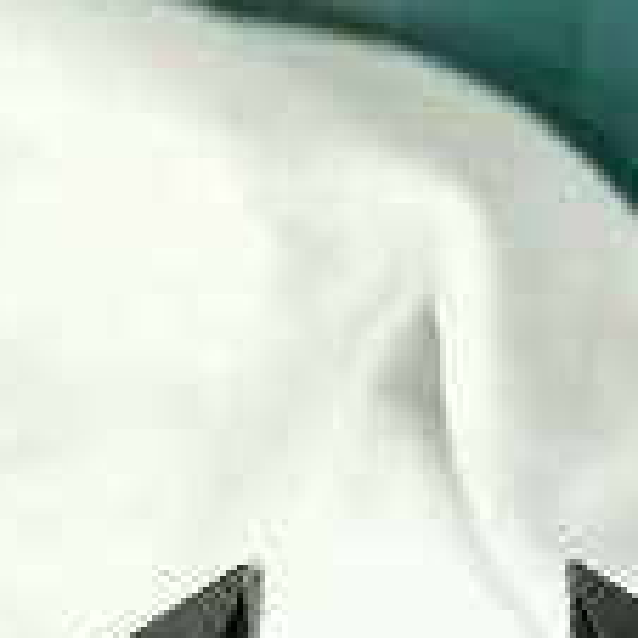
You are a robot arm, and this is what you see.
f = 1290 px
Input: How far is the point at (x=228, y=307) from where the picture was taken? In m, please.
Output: Approx. 0.295 m.
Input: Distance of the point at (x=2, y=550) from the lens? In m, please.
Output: Approx. 0.329 m.
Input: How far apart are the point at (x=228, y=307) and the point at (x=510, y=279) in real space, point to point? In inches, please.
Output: Approx. 2.7 in.
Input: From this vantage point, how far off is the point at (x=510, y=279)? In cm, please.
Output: Approx. 26.2 cm.
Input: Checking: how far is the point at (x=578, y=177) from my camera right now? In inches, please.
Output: Approx. 10.6 in.
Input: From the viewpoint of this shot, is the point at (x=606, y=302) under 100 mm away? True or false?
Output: False.
